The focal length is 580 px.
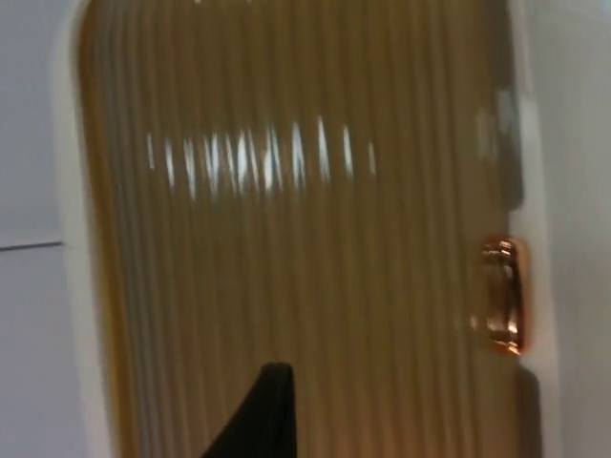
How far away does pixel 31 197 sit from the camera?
48.2 centimetres

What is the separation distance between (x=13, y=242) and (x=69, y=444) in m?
0.18

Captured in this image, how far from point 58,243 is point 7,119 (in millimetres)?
107

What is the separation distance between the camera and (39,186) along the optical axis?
486 millimetres

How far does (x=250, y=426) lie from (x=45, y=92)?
1.545ft

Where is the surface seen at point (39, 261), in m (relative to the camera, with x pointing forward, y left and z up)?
(0.488, 0.223, -0.019)

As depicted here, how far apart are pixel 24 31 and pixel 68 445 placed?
1.133 feet

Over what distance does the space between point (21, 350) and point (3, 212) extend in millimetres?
113

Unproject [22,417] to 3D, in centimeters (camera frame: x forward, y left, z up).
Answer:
(48.3, 23.5, -14.6)

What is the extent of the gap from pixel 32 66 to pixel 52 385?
0.865 feet

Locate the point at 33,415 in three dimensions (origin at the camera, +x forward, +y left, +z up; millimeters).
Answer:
(489, 228, -146)

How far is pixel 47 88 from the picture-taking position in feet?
1.60

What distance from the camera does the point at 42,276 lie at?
48.9 cm

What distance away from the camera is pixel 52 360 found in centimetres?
49.7

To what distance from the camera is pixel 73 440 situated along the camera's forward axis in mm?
509

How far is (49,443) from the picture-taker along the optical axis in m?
0.50

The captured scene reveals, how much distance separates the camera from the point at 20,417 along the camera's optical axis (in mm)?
482

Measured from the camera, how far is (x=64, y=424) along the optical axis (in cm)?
50.5
